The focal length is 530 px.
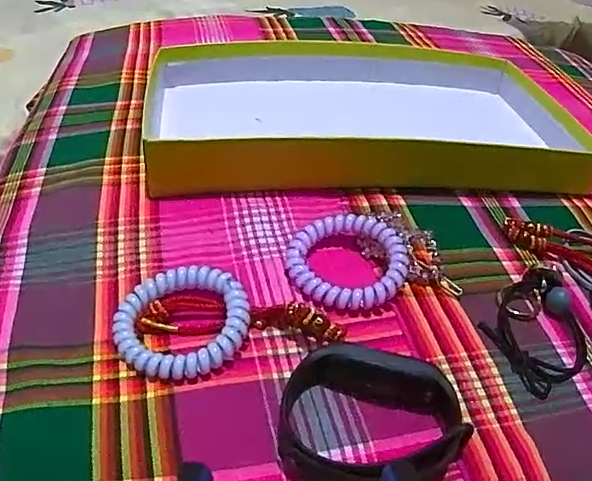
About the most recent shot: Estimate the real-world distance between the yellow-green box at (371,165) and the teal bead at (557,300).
11.7 centimeters
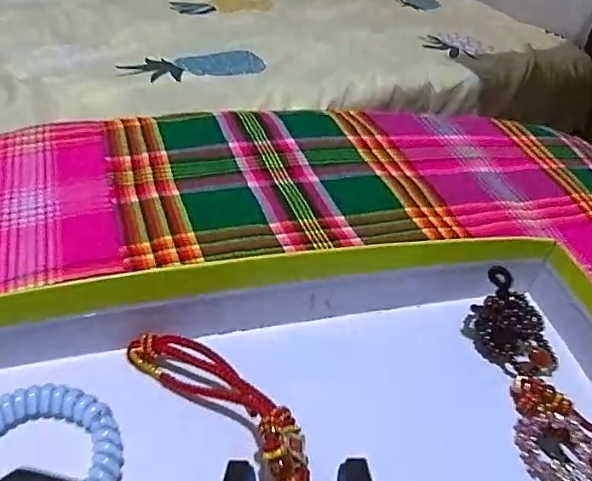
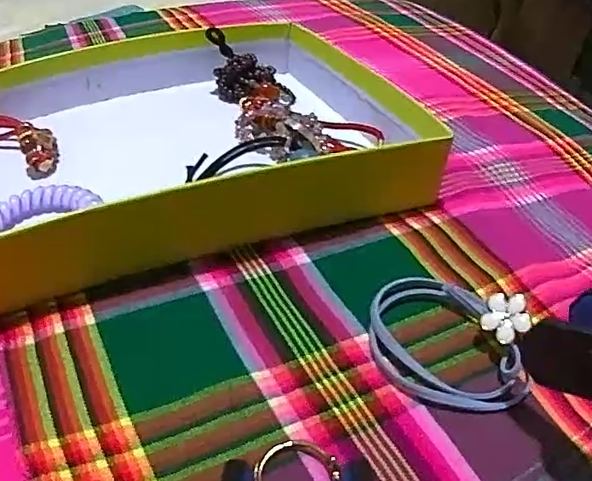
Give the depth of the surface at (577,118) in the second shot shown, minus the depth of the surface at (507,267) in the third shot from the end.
78.2 centimeters
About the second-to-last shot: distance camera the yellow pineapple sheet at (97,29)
68.0 centimeters
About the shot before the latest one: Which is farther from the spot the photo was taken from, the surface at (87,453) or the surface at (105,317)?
The surface at (105,317)
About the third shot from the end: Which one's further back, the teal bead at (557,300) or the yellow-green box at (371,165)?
The yellow-green box
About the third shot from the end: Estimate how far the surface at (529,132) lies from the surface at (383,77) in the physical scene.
12.0 centimeters
